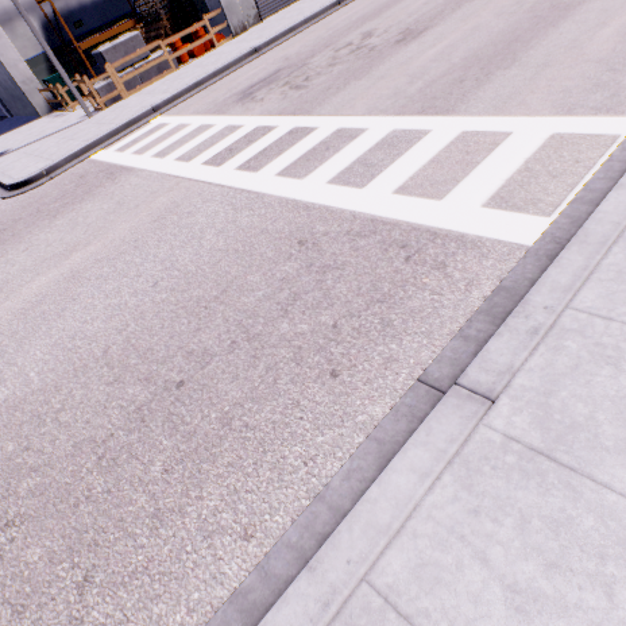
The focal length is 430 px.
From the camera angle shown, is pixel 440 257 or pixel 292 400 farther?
pixel 440 257

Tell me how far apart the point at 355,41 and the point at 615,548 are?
15264 mm

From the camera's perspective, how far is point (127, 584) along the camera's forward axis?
10.7ft

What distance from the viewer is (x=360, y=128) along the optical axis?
8526 millimetres

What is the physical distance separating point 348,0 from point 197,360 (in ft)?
67.4

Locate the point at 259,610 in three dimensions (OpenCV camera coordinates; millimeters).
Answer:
(-350, 1971, 2751)

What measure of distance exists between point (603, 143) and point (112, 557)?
7018mm

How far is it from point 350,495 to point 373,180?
16.6 feet

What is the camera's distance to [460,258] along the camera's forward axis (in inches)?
188

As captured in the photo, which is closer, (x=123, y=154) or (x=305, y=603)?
(x=305, y=603)

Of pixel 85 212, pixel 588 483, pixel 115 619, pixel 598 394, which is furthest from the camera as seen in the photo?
pixel 85 212

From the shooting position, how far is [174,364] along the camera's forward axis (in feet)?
16.7

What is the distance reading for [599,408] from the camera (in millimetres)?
2804

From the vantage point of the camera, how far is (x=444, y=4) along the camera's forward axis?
1358 cm

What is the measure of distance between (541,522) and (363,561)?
1.07 m

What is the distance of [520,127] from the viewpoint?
650cm

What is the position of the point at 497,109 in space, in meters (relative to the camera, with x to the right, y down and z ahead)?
(3.00, -3.28, 7.17)

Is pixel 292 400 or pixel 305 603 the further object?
pixel 292 400

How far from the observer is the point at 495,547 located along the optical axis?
94.9 inches

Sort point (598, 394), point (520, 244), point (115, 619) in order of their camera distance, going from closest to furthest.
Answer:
point (598, 394) → point (115, 619) → point (520, 244)

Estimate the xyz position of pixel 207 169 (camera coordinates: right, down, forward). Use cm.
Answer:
(-233, -315, 980)

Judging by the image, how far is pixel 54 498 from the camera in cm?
417

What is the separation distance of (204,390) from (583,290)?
3696 mm
